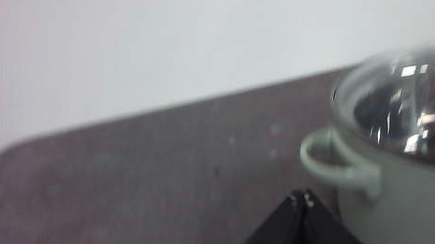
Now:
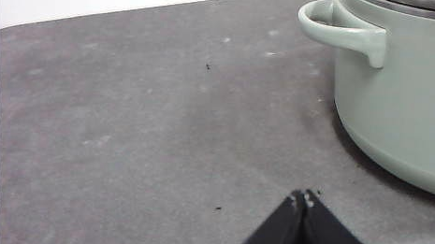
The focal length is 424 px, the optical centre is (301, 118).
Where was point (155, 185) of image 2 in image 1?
out of view
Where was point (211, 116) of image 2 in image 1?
[224, 229]
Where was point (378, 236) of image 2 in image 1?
out of view
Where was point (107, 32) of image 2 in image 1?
[118, 139]
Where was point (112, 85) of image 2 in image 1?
[127, 199]
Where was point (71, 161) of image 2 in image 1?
out of view
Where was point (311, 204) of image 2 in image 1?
on the gripper
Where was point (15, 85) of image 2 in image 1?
[35, 205]
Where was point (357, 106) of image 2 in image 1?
[360, 226]
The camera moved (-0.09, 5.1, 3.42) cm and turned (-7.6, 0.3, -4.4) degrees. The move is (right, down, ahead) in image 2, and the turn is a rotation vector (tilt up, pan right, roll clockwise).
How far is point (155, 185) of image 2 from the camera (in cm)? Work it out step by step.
Same point in image 1: out of view, so can't triangulate
Estimated depth ≈ 33.1 cm
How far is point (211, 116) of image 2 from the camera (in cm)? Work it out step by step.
Same point in image 1: (224, 229)
Lens distortion: small
With the camera's turn undone = (224, 229) rotated by (7.6, -0.3, 4.4) degrees = (218, 165)
Shift in y = 165 - 116 = 49 px
Pixels from centre = 165 - 118 = 47 px
Depth = (focal length × move down - pixels from centre × move ahead) / shift = (424 × 5.1 - 47 × 3.42) / 49 = (2162.4 - 160.74) / 49 = 2001.66 / 49 = 40.9 cm
